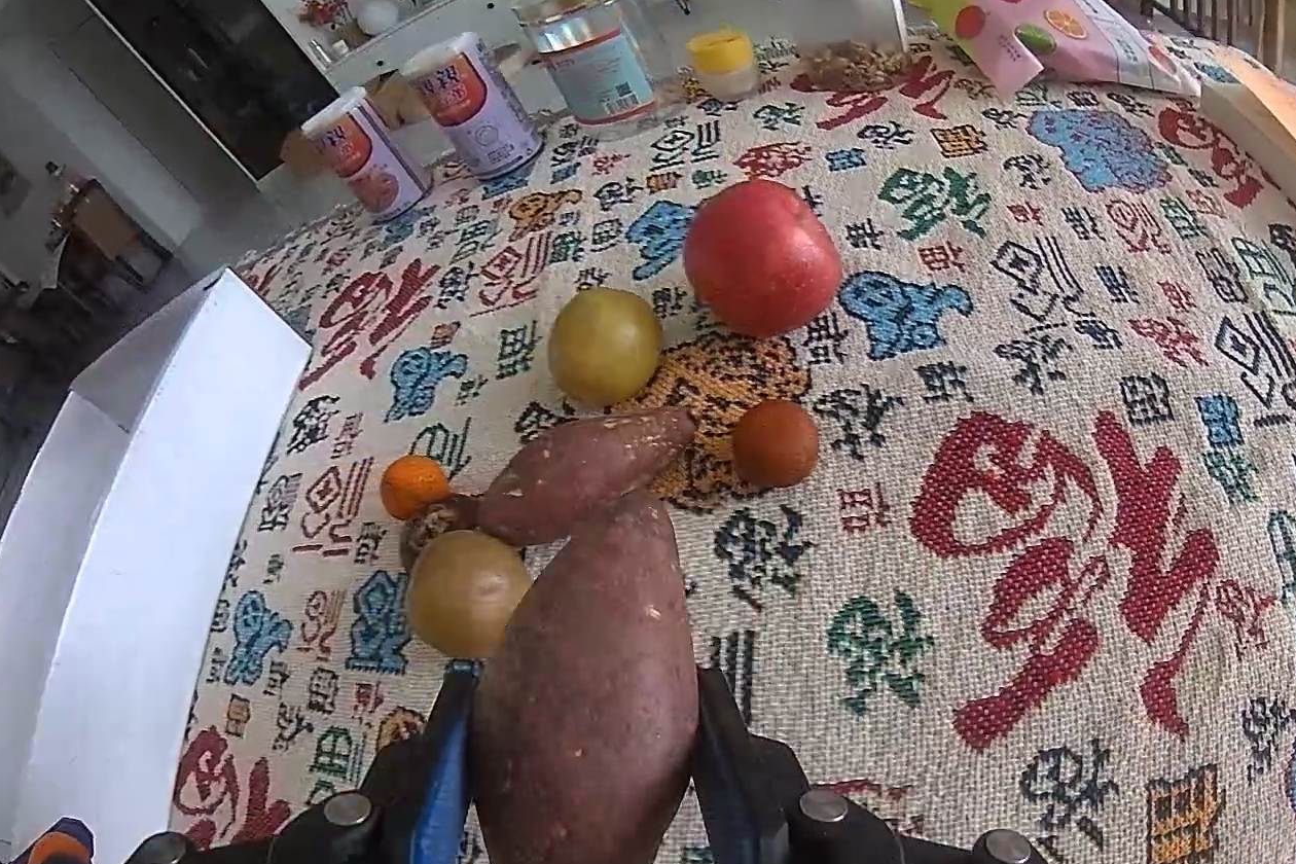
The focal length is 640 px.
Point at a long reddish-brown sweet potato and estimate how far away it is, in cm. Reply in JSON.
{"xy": [585, 722], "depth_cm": 8.9}
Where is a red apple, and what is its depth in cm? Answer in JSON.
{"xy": [761, 257], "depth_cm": 21.7}
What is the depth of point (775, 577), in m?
0.213
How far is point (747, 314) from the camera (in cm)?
23.7
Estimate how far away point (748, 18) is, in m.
1.549
